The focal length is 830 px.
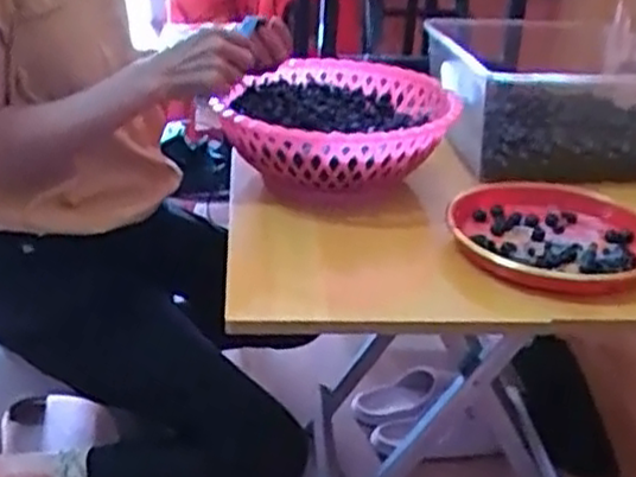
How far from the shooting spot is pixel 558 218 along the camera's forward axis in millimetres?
951

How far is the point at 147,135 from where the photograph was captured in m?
1.11

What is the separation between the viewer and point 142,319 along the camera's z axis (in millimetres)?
1031

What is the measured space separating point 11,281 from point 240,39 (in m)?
0.39

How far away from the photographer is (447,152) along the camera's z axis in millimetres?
1101

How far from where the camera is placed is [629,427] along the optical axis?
150.3 cm

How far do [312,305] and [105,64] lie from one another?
36.9 cm

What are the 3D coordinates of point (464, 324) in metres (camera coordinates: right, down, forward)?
(0.139, 0.081, 0.787)

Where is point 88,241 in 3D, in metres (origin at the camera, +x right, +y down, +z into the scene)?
(-0.271, 0.003, 0.974)

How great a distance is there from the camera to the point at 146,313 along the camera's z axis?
103.2 centimetres

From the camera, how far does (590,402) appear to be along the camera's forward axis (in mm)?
1467

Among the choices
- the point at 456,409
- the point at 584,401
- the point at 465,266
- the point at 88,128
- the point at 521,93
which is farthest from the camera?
the point at 584,401

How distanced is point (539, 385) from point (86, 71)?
0.95 meters

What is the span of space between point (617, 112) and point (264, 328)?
0.69 metres

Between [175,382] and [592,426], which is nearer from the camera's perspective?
[175,382]

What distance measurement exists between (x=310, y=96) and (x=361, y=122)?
0.10m

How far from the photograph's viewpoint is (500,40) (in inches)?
57.17

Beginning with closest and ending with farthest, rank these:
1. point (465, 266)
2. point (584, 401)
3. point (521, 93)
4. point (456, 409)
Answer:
point (465, 266) → point (521, 93) → point (456, 409) → point (584, 401)

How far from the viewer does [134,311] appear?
40.33 inches

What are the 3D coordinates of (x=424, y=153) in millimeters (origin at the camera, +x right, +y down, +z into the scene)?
(125, -100, 980)

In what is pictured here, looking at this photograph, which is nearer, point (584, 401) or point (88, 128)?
point (88, 128)

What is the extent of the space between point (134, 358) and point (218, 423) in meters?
0.13
